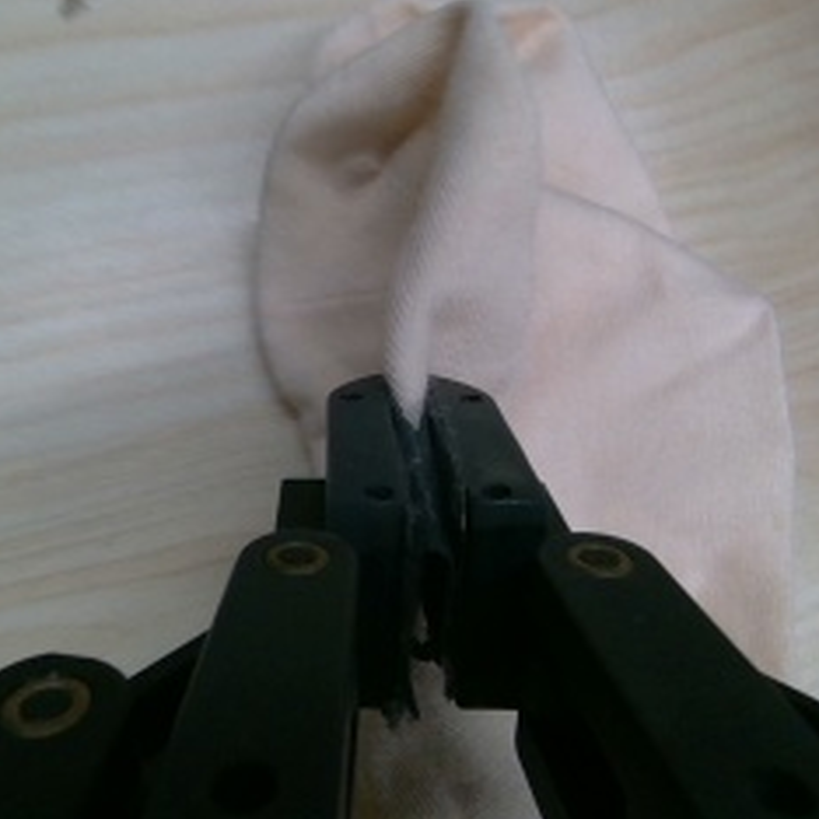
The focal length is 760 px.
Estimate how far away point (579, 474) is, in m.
0.138
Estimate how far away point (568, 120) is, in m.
0.160
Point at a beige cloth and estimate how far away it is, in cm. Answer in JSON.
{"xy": [470, 257], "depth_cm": 11.9}
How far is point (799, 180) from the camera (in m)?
0.170
